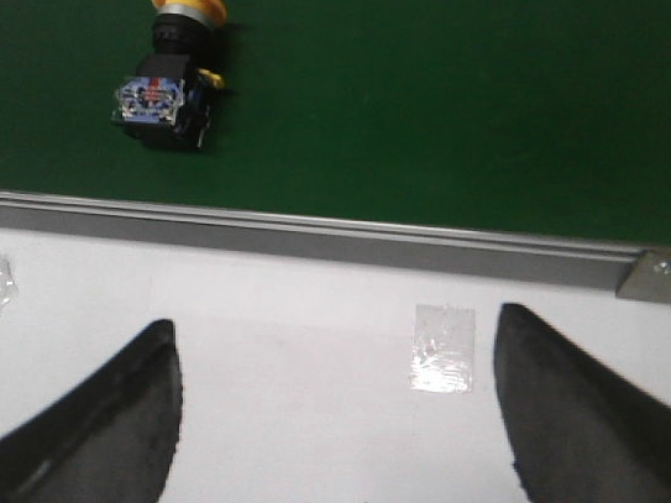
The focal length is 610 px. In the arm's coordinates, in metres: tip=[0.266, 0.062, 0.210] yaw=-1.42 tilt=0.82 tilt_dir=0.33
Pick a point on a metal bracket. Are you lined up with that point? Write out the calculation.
Metal bracket: at (664, 277)
Where the gripper would land if it went straight down: (427, 433)
Gap right in the image ~ 0.108 m
Gap up in the image ~ 0.055 m
Image right, in the arm's axes = (cos(yaw), sin(yaw)) = (cos(-1.42), sin(-1.42)) = (0.150, -0.989)
Image up, in the arm's axes = (-sin(yaw), cos(yaw)) = (0.989, 0.150)
Move = gap right * image right + gap up * image up = 0.108 * (0.150, -0.989) + 0.055 * (0.989, 0.150) = (0.071, -0.099) m
Goal = tip + move = (0.266, 0.062) + (0.071, -0.099) = (0.337, -0.037) m
Length of the move = sqrt(0.071**2 + (-0.099)**2) = 0.122 m
Lined up (within 0.02 m)? 0.122 >= 0.02, so no
